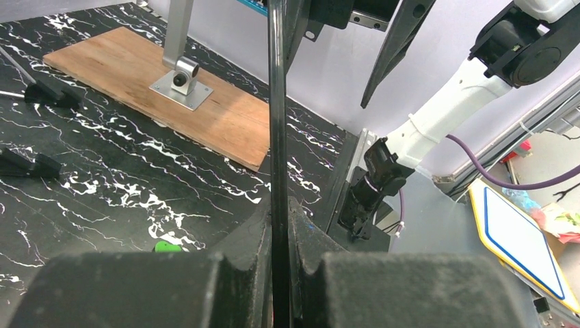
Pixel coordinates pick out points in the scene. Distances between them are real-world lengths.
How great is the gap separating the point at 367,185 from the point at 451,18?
42.2 centimetres

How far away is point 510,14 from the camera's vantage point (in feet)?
1.313

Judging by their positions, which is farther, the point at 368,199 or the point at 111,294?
the point at 368,199

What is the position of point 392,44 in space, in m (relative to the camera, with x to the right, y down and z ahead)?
(0.084, -0.096, 0.230)

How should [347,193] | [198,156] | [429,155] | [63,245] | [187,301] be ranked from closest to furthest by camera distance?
[187,301] → [63,245] → [198,156] → [347,193] → [429,155]

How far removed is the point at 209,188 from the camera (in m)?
0.501

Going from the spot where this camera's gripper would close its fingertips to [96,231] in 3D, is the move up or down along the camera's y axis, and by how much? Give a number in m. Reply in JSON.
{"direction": "down", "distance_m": 0.067}

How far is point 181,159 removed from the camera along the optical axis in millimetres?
517

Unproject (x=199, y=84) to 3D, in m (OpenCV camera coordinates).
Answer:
(-0.190, -0.184, 0.658)

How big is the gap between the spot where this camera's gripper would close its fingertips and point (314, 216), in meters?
0.422

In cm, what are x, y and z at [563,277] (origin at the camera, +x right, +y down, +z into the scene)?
(69.0, 27.4, 72.4)

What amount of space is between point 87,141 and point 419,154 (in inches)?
21.58

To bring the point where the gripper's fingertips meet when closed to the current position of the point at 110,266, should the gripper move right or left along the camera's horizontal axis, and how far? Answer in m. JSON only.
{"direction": "left", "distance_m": 0.017}

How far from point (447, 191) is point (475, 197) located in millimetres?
75

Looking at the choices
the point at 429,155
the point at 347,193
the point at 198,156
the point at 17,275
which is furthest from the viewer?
the point at 429,155

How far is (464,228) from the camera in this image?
745 millimetres

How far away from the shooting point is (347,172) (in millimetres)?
701

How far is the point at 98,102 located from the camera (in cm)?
52.4

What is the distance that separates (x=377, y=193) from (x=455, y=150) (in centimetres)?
38.6

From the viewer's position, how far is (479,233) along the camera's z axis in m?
0.697

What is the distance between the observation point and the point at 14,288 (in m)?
0.309

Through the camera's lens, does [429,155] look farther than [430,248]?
Yes

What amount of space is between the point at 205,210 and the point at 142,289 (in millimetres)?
456

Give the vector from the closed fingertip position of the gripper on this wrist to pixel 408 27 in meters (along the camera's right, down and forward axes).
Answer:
(0.097, -0.124, 0.074)

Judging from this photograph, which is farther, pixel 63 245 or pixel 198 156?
pixel 198 156

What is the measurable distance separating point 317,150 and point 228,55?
1.294ft

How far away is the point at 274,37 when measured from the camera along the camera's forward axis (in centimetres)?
9.9
